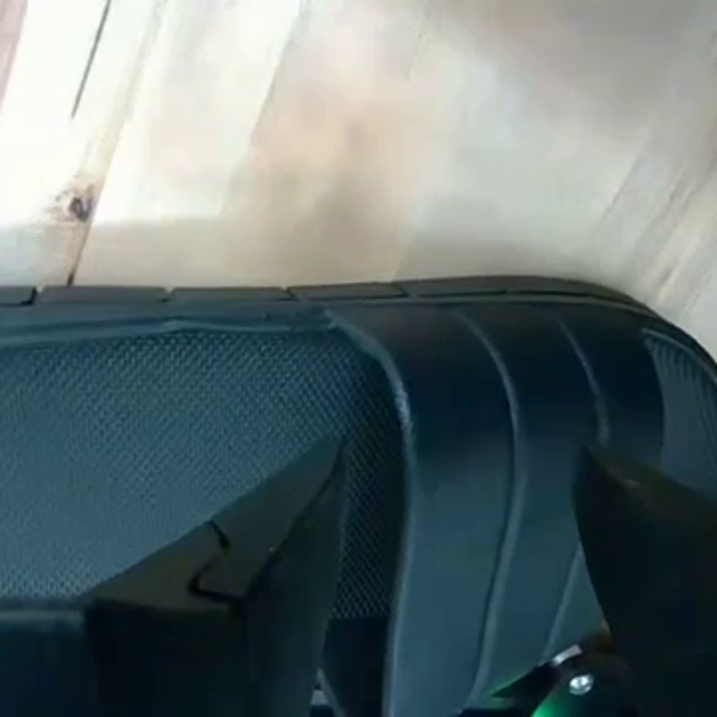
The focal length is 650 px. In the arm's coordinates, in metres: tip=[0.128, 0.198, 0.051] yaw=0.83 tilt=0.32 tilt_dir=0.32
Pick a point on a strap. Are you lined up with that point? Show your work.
Strap: at (492, 431)
Going straight down, the gripper lands at: (461, 453)
Error right in the picture: about 0.008 m
Error up in the picture: about 0.000 m
Picture right, in the arm's axes = (cos(yaw), sin(yaw)) = (cos(0.83), sin(0.83)) = (0.675, 0.738)
Picture up, in the arm's axes = (-sin(yaw), cos(yaw)) = (-0.738, 0.675)
Move = error right * picture right + error up * picture up = 0.008 * (0.675, 0.738) + 0.000 * (-0.738, 0.675) = (0.005, 0.006) m
Goal = tip + move = (0.128, 0.198) + (0.005, 0.006) = (0.133, 0.204) m
Length of the move = sqrt(0.005^2 + 0.006^2) = 0.008 m
Lined up (within 0.02 m)? 0.008 < 0.02, so yes
